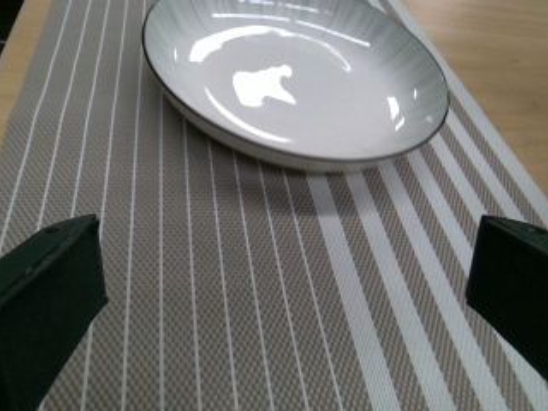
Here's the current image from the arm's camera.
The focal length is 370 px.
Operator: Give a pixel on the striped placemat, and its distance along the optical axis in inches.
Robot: (232,283), 6.2 inches
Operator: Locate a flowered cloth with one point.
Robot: Not found
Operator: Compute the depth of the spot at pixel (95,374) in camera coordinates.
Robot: Approximately 5.0 inches
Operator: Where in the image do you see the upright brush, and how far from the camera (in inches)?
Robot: Can't see any upright brush
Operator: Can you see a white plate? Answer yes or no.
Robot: Yes
